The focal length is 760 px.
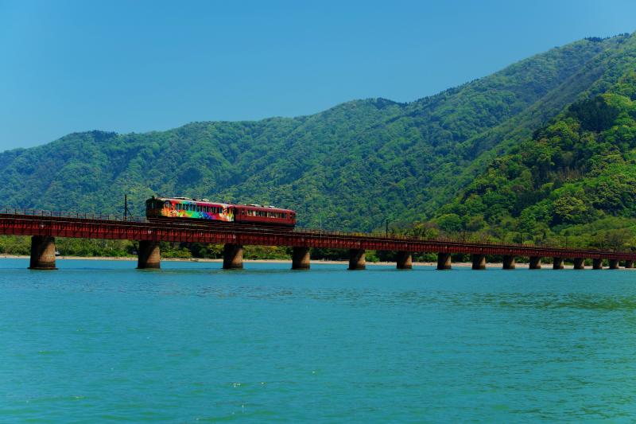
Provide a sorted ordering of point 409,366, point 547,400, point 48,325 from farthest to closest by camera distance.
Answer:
1. point 48,325
2. point 409,366
3. point 547,400

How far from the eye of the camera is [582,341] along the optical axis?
47.4 m

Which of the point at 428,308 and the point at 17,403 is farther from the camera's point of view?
the point at 428,308

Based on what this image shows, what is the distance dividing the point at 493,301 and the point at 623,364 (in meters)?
40.5

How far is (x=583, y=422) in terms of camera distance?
27.5 meters

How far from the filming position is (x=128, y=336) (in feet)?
147

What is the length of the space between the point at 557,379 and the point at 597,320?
28.2m

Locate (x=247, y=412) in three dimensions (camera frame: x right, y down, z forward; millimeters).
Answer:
(-2564, 7300, 27656)

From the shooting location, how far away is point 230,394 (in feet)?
99.4

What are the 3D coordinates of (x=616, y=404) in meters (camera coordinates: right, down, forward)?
(11.95, 7.70, 30.39)

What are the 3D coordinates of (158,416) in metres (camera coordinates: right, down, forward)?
(-5.60, 7.18, 26.69)

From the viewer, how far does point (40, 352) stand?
38.4 metres

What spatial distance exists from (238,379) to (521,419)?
12.2 m

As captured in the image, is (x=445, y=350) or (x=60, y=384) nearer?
(x=60, y=384)

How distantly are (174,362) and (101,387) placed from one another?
6.03 m

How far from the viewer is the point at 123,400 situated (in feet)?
94.5

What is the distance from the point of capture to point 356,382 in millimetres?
33125

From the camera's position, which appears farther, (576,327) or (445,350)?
(576,327)

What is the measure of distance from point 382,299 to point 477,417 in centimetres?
5037

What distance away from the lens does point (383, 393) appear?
31.2 meters

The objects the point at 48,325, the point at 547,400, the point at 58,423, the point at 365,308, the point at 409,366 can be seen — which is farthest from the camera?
the point at 365,308

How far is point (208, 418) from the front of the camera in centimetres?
2659

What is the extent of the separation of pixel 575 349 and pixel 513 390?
13.4 metres
